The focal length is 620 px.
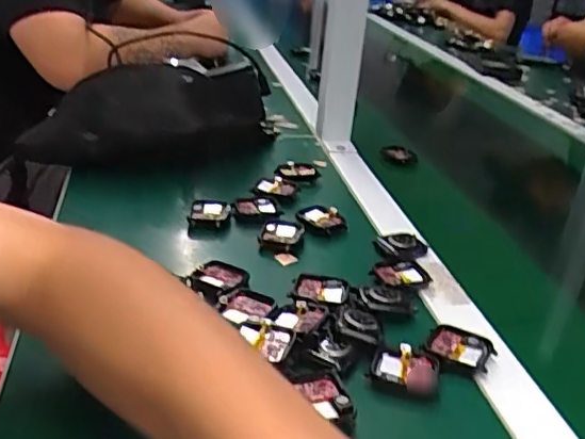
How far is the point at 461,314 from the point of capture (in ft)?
1.600

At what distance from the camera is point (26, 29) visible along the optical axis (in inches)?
37.79

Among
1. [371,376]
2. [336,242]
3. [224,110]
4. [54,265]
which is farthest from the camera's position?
[224,110]

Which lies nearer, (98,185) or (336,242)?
(336,242)

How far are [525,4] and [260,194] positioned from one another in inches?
64.94

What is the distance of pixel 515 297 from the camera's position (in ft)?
3.486

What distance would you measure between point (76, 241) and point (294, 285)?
7.74 inches

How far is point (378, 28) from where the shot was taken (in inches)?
82.60

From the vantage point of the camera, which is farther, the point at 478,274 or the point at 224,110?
the point at 478,274

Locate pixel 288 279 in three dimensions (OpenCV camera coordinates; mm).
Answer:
(-3, 49, 505)

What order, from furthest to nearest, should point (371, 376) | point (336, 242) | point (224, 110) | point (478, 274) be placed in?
point (478, 274) > point (224, 110) > point (336, 242) > point (371, 376)

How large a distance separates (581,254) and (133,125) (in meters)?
0.722

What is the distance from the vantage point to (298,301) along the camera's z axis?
45.6cm

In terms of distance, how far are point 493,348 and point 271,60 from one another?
1.024 m

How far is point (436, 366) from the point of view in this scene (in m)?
0.410

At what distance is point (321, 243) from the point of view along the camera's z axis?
57.8 centimetres

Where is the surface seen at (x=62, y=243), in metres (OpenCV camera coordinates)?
(-0.121, 0.013, 0.331)

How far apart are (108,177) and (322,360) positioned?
14.45 inches

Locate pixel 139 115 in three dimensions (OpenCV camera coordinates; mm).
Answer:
(-159, -108, 648)

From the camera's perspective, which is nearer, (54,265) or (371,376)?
(54,265)

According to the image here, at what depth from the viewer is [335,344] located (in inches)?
16.43

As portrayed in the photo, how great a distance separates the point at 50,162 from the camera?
2.301ft

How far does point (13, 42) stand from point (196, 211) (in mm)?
585
